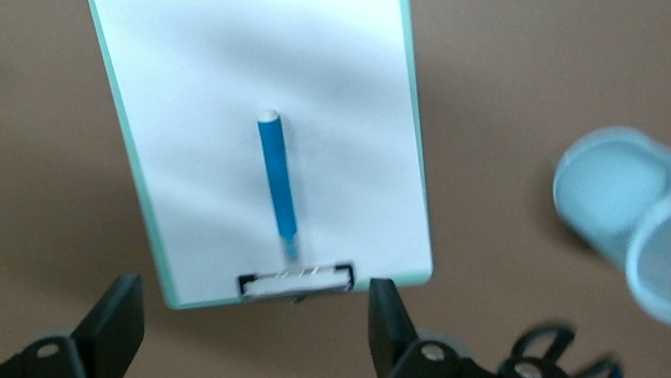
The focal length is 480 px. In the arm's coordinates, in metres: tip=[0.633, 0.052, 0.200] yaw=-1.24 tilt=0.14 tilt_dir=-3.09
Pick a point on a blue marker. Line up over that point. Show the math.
Blue marker: pixel (270, 127)
Spot straight below the gripper: (283, 138)
Offset right in the image ≈ -0.009 m
Offset up in the image ≈ 0.010 m
Image right, in the arm's axes = (cos(yaw), sin(yaw)) = (cos(-1.24), sin(-1.24)) = (0.325, -0.946)
Image up, in the arm's axes = (-sin(yaw), cos(yaw)) = (0.946, 0.325)
Move = offset right × image right + offset up × image up = -0.009 × (0.325, -0.946) + 0.010 × (0.946, 0.325) = (0.007, 0.012) m
Target = tip + move = (0.633, 0.052) + (0.007, 0.012) = (0.640, 0.064) m
Distance to move = √(0.007² + 0.012²) = 0.014 m
Lined up before moving (within 0.02 m)? 0.014 < 0.02, so yes
